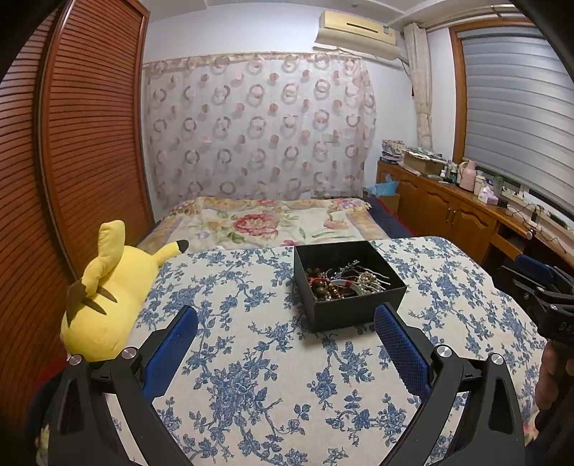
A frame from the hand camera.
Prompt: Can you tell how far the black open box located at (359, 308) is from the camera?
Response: 25.0 cm

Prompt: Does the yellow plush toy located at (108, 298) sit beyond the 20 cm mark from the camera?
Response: yes

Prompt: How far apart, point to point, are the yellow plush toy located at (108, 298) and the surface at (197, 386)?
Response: 40.6 cm

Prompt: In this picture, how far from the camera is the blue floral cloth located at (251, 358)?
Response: 22.8 cm

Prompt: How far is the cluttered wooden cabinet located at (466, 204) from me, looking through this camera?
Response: 109.2 cm

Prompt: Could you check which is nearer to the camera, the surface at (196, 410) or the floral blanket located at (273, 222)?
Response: the surface at (196, 410)

